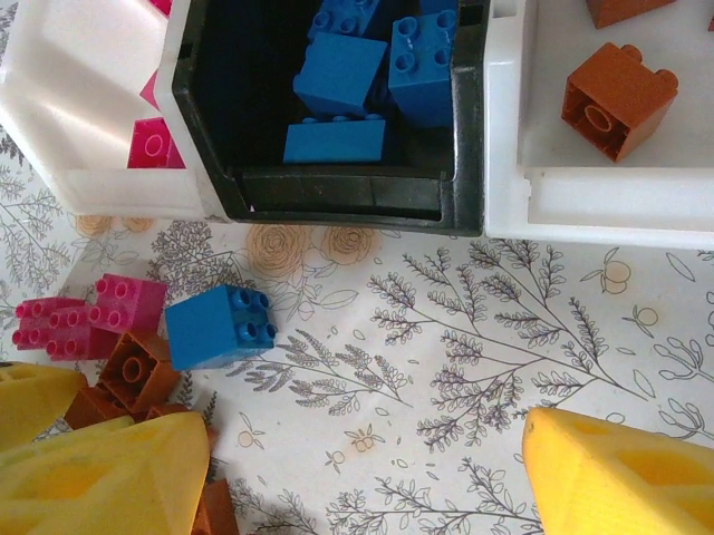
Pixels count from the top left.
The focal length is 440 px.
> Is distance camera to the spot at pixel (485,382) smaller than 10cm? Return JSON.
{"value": false}
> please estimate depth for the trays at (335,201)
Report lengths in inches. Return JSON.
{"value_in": 7.3}
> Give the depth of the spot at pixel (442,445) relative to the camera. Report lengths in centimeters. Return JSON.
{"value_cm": 18.8}
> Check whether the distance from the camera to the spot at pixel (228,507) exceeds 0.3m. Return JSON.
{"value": false}
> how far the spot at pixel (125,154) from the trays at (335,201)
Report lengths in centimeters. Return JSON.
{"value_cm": 17.3}
